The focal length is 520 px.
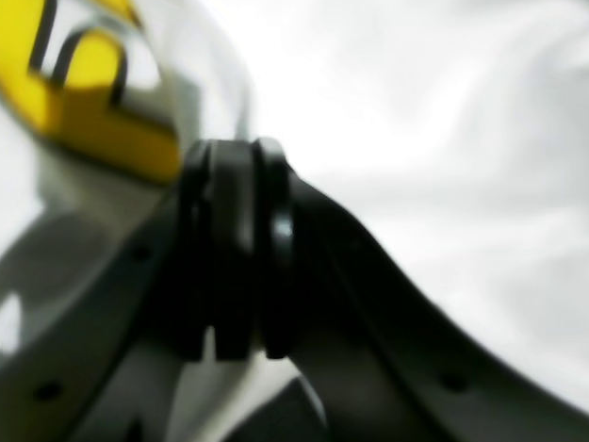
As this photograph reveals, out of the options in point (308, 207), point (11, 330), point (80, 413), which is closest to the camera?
point (80, 413)

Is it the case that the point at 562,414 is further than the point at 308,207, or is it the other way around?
the point at 308,207

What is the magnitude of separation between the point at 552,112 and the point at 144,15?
17.2 centimetres

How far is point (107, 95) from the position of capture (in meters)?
0.160

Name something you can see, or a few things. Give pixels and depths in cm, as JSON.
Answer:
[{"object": "yellow lettering", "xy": [65, 61], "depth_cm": 15.5}]

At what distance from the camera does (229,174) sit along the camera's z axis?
0.092 m

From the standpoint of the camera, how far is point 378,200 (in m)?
0.183

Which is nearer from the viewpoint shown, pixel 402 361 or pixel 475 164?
pixel 402 361

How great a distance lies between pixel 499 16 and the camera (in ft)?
0.740

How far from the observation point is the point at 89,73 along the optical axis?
0.518 ft

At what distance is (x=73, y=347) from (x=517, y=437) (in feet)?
0.162

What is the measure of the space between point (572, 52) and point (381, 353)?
0.230 m

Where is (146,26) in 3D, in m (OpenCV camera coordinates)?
(-0.049, -0.064, 0.162)

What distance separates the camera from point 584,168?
227 mm

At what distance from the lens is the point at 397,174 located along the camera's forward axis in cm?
18.7

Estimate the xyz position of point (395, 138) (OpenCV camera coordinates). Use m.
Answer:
(0.036, -0.030, 0.189)

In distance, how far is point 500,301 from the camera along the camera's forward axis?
0.200 m
